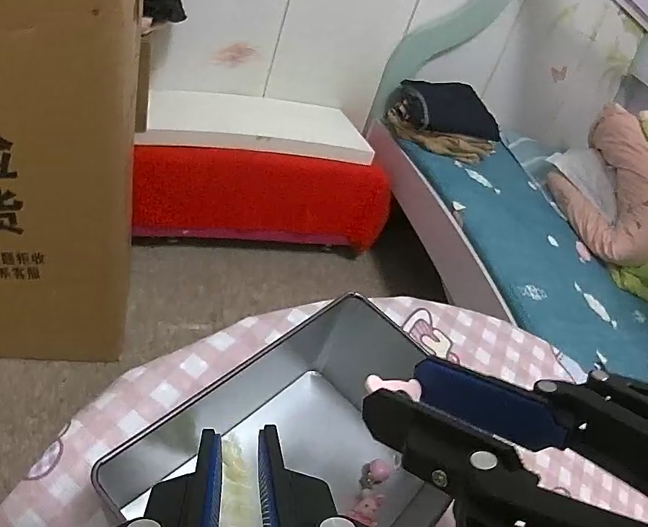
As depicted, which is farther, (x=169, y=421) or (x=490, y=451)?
(x=169, y=421)

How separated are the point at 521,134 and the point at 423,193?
78.9 cm

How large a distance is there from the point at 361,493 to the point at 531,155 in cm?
169.3

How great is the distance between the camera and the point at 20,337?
2.722 feet

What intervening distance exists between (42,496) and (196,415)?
0.296 ft

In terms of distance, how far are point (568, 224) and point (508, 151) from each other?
406 mm

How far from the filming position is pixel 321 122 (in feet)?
4.394

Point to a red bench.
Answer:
[257,196]

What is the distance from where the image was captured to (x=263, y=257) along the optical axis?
54.56 inches

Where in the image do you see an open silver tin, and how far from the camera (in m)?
(228, 377), 0.156 m

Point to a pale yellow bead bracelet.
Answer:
(233,477)

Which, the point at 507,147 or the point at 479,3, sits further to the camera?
the point at 507,147

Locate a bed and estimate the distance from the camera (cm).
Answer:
[567, 260], 116.8 cm

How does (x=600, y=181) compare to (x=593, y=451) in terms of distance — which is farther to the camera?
(x=600, y=181)

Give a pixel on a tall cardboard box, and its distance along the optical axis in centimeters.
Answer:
(11, 181), 59.8 centimeters

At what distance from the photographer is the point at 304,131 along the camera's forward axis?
1248 mm

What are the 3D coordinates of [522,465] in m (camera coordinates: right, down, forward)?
(0.053, 0.048, 0.098)

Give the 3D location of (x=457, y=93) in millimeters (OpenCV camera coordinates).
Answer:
(456, -564, 1354)

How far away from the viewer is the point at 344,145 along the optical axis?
1.256 metres

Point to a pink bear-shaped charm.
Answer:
[392, 385]

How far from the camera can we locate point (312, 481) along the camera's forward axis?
91 millimetres

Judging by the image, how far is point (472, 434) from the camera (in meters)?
0.110

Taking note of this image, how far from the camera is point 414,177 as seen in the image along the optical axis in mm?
1285
